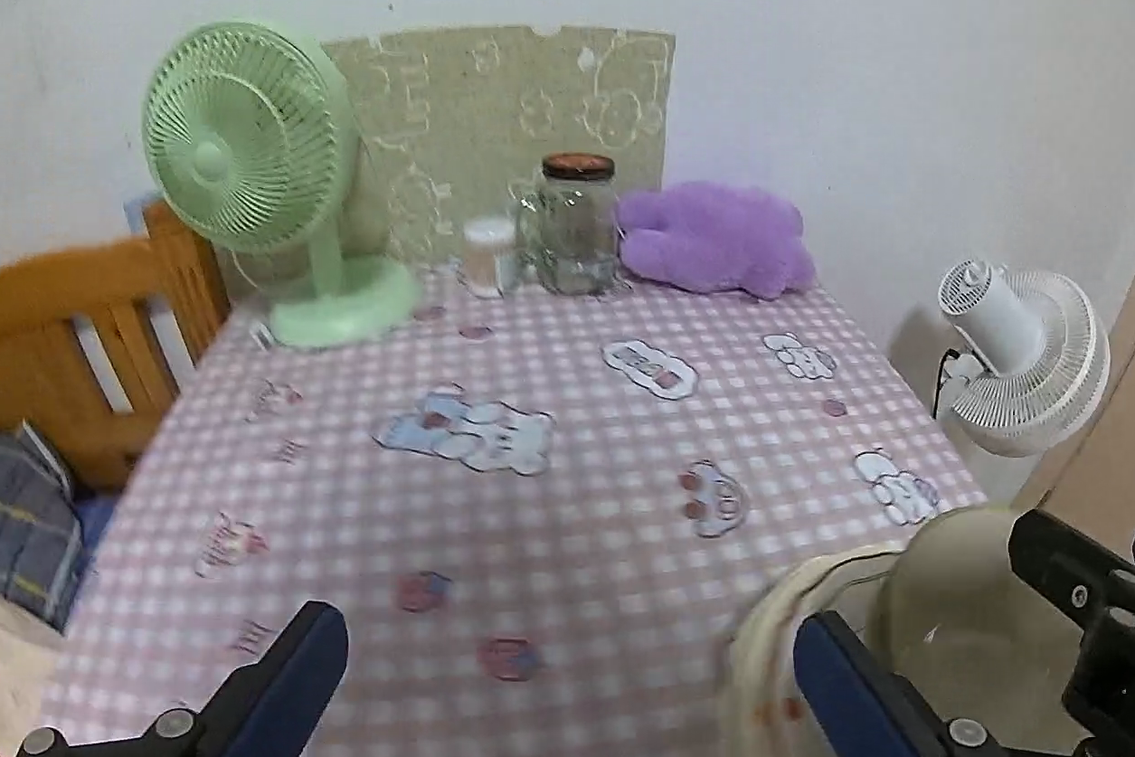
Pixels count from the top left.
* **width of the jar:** 10 cm
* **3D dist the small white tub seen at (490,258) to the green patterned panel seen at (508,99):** 18 cm
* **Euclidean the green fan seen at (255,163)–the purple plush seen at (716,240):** 45 cm
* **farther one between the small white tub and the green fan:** the small white tub
